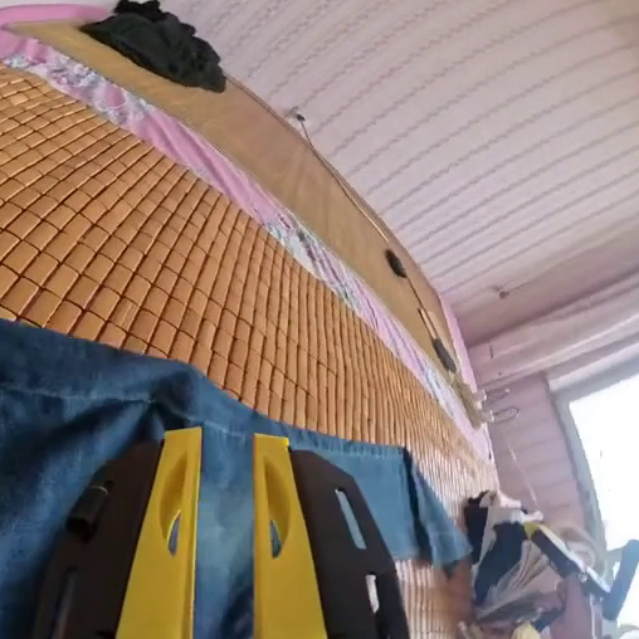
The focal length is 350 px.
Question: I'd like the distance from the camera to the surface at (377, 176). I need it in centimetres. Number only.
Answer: 186.1

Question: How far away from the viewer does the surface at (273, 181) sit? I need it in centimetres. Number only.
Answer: 95.6

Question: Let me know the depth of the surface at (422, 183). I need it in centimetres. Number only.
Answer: 188.6

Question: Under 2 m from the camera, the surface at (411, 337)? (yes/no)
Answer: Yes.

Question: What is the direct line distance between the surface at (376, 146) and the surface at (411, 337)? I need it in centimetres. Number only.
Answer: 107.2

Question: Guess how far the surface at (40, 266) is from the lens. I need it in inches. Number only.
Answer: 11.2

